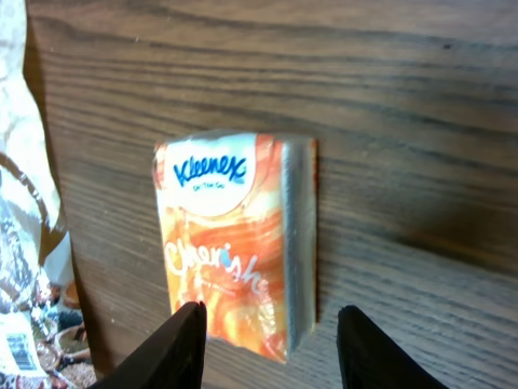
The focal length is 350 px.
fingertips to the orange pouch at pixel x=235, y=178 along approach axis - 28 mm
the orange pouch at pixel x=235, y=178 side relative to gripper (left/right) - Left
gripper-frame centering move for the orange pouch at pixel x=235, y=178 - Left: 12 mm, up: 30 mm
